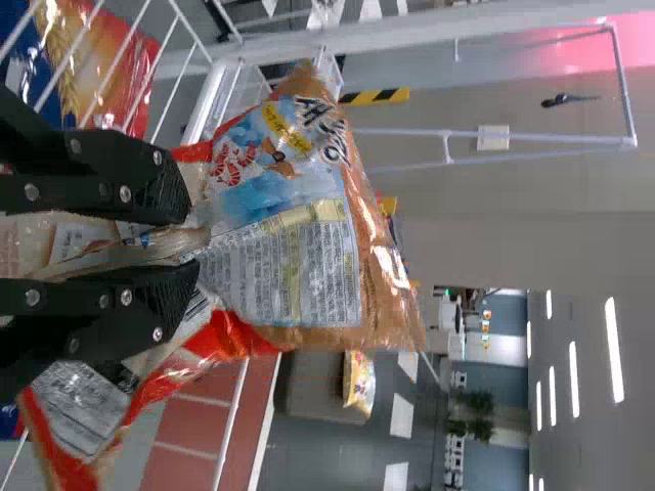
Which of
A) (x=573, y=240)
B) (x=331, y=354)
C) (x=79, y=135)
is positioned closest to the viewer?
(x=79, y=135)

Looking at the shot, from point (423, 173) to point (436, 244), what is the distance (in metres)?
0.34

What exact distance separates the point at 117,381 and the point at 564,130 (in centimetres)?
175.7

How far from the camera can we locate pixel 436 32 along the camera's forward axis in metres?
0.28

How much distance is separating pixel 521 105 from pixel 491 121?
0.427ft

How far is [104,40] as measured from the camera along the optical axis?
0.27 meters

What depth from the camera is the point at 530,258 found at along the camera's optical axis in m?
1.76

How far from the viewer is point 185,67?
1.066 ft

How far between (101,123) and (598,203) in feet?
5.16

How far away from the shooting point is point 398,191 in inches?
65.59

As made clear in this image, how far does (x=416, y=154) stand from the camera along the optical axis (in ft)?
5.58

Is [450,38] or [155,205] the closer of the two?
[155,205]

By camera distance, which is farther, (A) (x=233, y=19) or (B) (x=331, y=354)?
(A) (x=233, y=19)

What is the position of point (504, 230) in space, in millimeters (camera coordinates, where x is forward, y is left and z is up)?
(1603, -685, 50)

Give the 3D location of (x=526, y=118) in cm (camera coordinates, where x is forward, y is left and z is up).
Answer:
(160.9, -78.1, 50.4)

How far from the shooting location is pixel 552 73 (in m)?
1.64

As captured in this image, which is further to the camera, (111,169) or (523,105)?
(523,105)

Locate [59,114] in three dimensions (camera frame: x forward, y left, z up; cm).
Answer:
(24.5, 16.7, 8.0)

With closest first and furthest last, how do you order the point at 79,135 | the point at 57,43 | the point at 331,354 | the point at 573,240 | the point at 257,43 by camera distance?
the point at 79,135
the point at 57,43
the point at 257,43
the point at 331,354
the point at 573,240

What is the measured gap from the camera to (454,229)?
1652 mm

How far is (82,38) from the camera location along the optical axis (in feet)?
0.84

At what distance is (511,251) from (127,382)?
1.79 meters

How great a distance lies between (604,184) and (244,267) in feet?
5.27
